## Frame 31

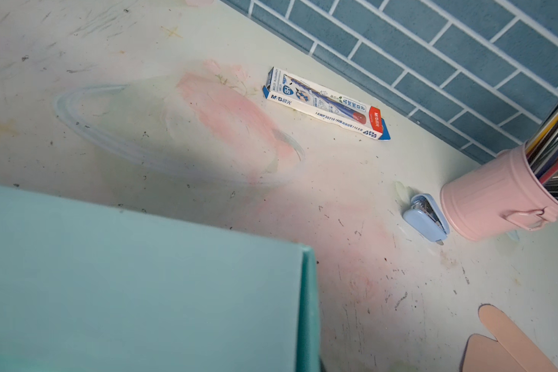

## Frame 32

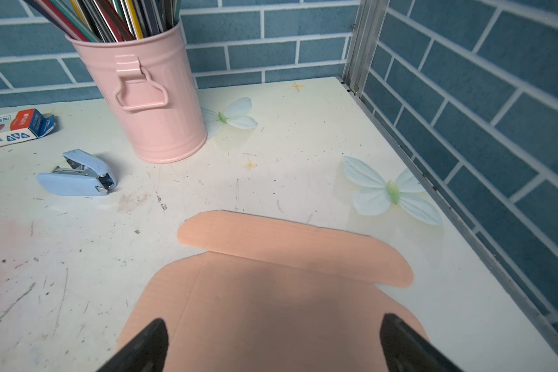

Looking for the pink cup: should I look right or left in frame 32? left
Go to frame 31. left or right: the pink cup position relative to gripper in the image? right
